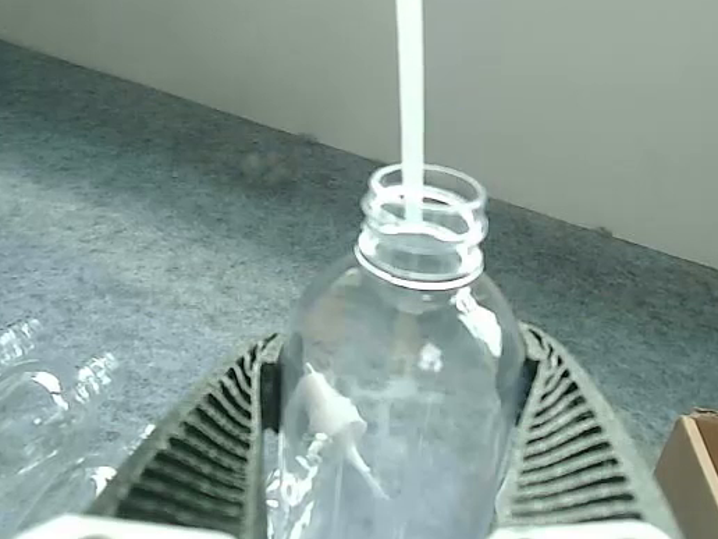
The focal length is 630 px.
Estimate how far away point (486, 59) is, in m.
0.444
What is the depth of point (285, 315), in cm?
32.9
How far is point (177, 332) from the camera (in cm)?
30.6
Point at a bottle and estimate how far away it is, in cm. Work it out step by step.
Pixel: (404, 354)
Edges: (281, 357), (522, 367)
Size in the image = √((522 − 281)² + (367 − 357)²) = 241 px
Real size ≈ 4.3 cm
Distance = focal length × real size / size in the image = 630 × 4.3 / 241 = 11.2 cm
